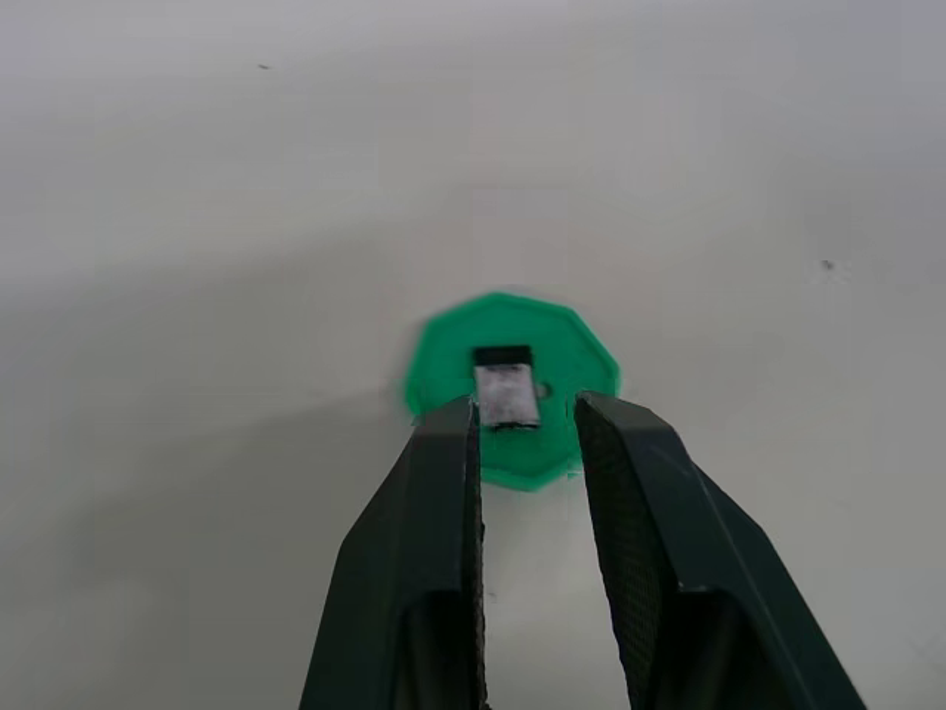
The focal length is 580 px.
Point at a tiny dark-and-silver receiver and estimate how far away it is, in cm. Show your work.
Pixel: (506, 392)
Endpoints: (476, 391), (533, 385)
Span in pixels = sqrt((533 - 476)**2 + (391 - 385)**2) = 57 px
Real span ~ 1.3 cm
Distance from the camera = focal length * real span / span in pixels = 580 * 1.3 / 57 = 13.2 cm
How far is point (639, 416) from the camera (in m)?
0.08
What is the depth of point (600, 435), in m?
0.08
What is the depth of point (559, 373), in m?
0.13
